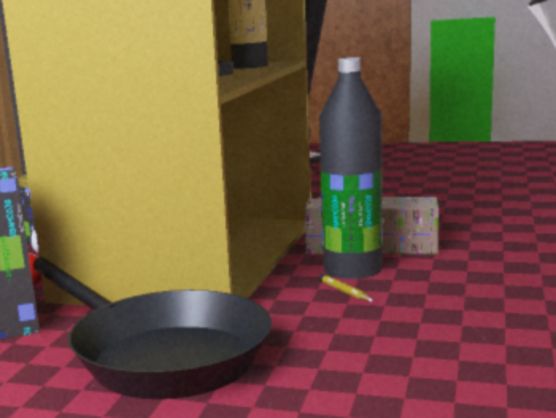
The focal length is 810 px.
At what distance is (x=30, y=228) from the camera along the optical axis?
4.604 feet

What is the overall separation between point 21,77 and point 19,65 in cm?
1.5

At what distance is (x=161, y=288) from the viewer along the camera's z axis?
3.607 feet

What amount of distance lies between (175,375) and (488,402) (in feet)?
1.050

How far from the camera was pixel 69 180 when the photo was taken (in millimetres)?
1095

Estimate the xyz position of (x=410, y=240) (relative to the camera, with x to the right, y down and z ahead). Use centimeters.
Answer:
(20.6, 5.1, 129.8)

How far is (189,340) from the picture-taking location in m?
1.003

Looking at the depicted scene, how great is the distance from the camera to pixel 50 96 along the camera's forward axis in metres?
1.068

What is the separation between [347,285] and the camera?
114.8 centimetres

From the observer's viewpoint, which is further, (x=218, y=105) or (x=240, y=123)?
(x=240, y=123)

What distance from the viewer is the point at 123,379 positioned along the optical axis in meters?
0.850

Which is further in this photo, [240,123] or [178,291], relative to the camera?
[240,123]

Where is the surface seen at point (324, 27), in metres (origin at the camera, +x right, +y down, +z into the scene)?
(0.146, -0.576, 2.663)

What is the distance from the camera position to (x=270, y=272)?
1247 millimetres

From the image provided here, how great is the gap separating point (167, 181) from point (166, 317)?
0.176 meters

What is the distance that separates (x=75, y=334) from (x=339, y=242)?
425 millimetres
